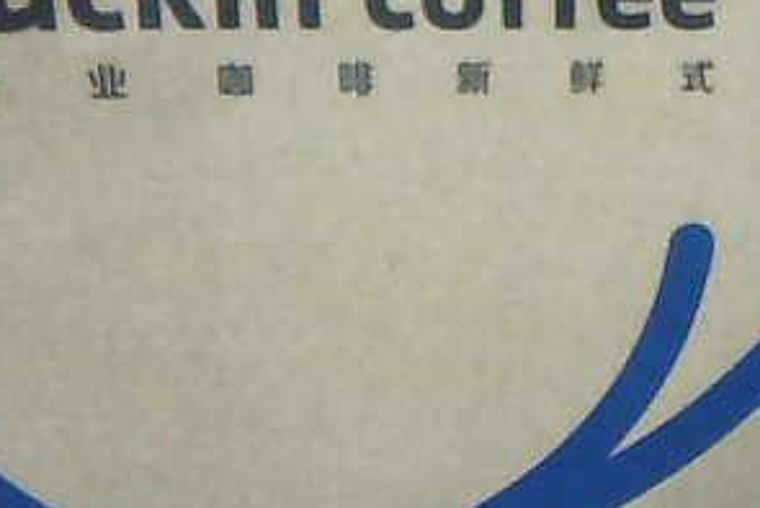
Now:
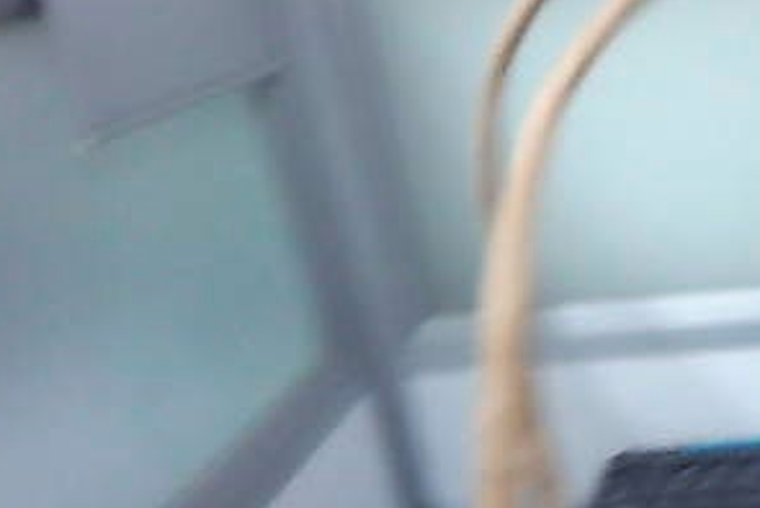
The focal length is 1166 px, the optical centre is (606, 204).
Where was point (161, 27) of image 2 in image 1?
out of view
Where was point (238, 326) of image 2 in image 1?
out of view
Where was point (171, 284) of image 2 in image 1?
out of view
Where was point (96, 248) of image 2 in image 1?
out of view
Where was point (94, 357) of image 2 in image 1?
out of view
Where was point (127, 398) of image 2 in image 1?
out of view
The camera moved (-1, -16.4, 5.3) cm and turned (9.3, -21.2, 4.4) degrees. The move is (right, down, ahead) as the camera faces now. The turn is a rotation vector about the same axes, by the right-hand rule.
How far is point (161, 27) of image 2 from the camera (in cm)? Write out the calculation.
Same point in image 1: out of view, so can't triangulate
Depth by eye ≈ 55.5 cm
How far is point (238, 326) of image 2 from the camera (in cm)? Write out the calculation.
Same point in image 1: out of view, so can't triangulate
Depth by eye ≈ 61.5 cm
